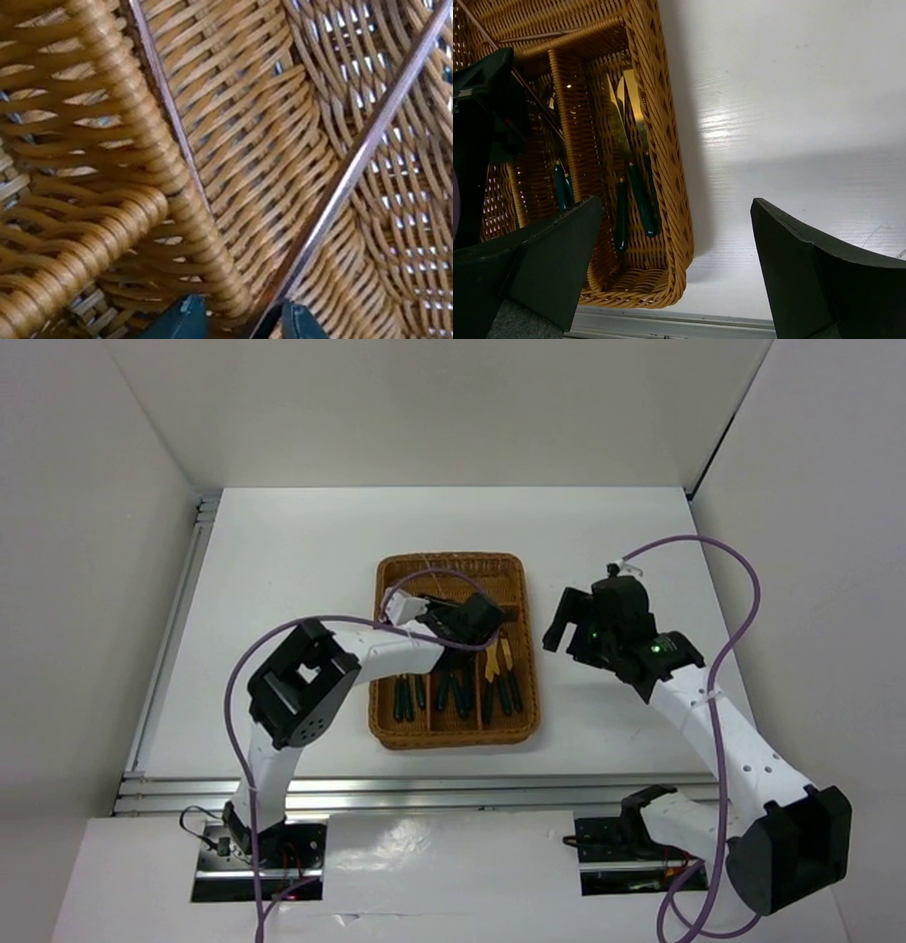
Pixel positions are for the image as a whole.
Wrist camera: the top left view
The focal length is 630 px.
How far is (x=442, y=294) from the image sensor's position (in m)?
0.252

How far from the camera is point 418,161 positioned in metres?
0.231

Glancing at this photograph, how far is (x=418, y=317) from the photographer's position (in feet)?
0.868

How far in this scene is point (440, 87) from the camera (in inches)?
8.43

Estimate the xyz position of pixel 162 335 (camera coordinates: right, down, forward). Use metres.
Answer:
(-0.012, 0.030, 0.112)

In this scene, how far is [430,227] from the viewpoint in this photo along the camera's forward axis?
242mm

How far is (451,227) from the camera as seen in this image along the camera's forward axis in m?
0.235

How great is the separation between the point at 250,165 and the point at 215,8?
2.09 inches

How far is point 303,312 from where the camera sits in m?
0.128

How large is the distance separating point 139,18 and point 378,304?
0.516 ft

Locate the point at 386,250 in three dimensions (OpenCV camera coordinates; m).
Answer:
(0.066, 0.033, 0.256)

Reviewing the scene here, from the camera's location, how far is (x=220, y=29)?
0.700 ft

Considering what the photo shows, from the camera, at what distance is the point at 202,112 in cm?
20.7

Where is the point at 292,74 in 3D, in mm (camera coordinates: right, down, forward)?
(24, -34, 235)
